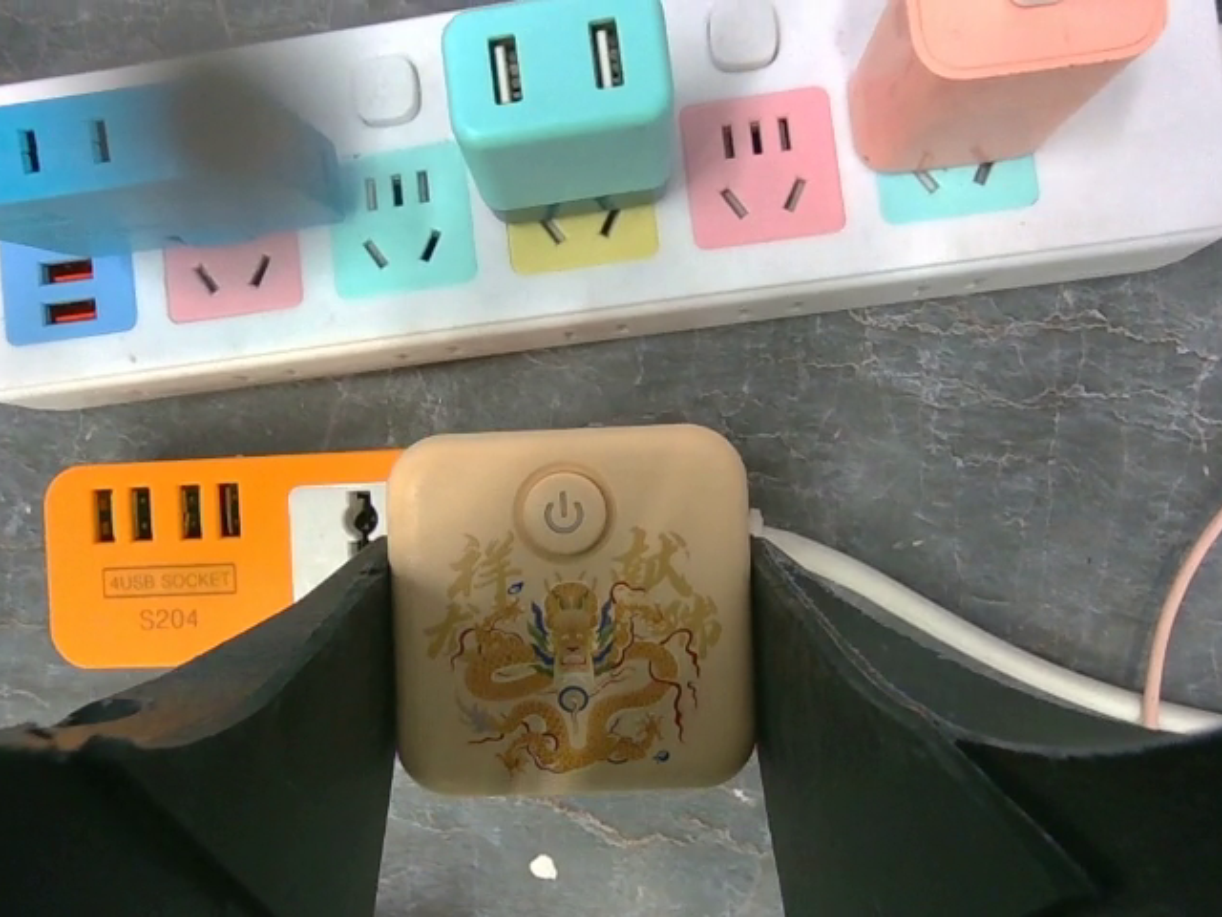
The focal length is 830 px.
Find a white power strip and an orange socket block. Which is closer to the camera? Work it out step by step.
White power strip: pixel (1138, 170), depth ≈ 17.7 cm
Orange socket block: pixel (980, 71), depth ≈ 14.0 cm
Compare the depths: 14.0 < 17.7
Answer: orange socket block
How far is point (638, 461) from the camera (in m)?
0.125
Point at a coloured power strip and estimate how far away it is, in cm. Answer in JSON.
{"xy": [778, 234], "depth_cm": 18.4}
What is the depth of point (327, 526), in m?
0.190
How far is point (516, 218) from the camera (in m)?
0.183
